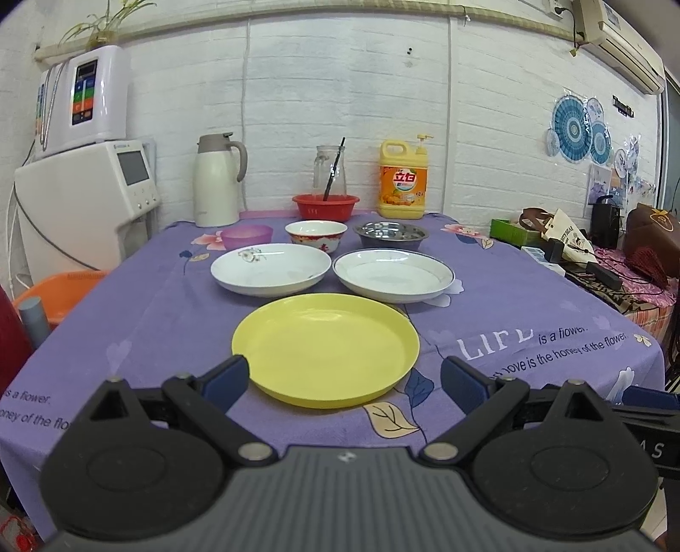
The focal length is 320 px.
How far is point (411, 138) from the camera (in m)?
0.945
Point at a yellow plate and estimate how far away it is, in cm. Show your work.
Pixel: (325, 348)
Edge pixels: (231, 351), (419, 351)
Apparent size = 419 - 231 = 188 px
Actual size ~ 17.8 cm
Distance from the camera = focal length * actual size / apparent size = 320 * 17.8 / 188 = 30.3 cm
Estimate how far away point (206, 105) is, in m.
0.773
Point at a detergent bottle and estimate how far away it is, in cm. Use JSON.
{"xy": [403, 181], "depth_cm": 88.1}
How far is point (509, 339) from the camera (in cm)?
32.5
